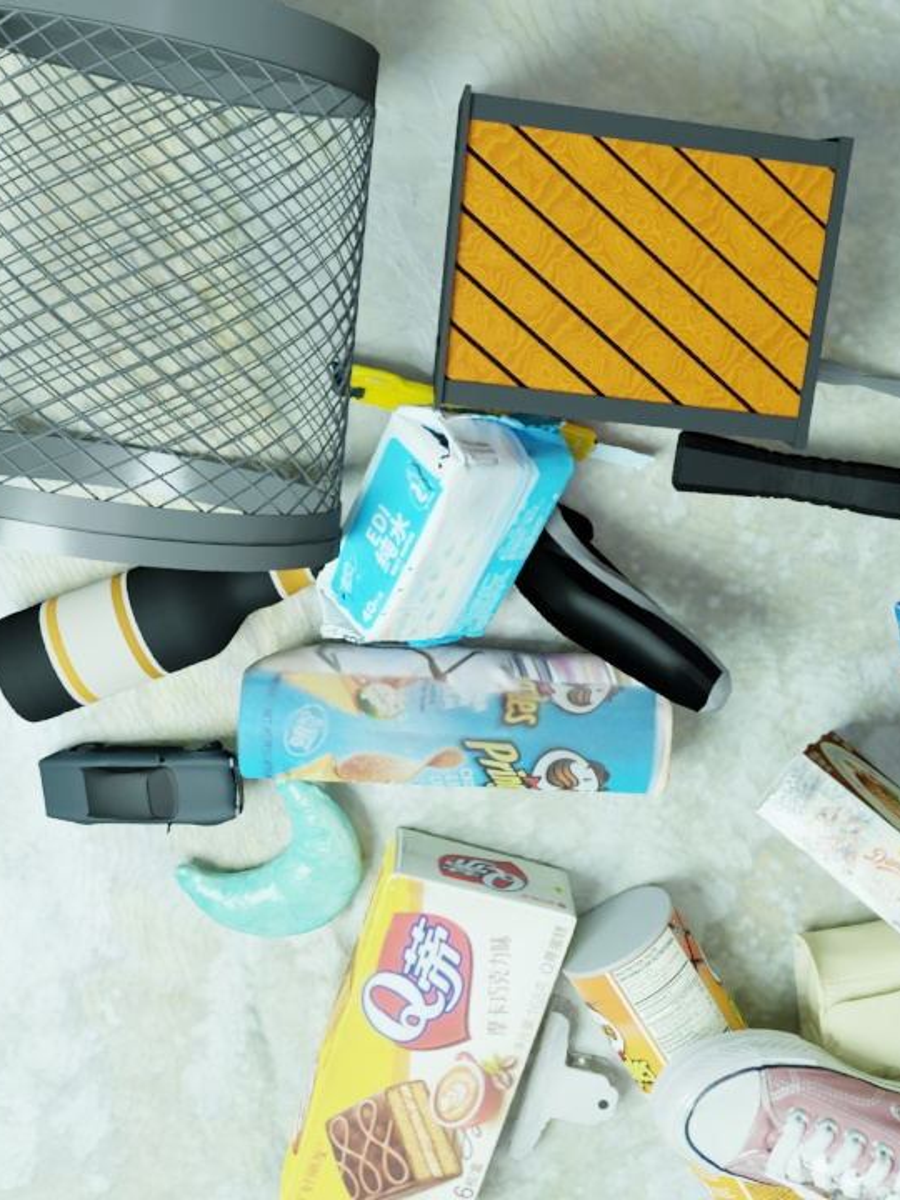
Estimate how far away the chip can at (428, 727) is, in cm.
82.9
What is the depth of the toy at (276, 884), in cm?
85.8
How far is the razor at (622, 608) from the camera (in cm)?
80.6
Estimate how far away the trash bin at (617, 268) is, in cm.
74.5
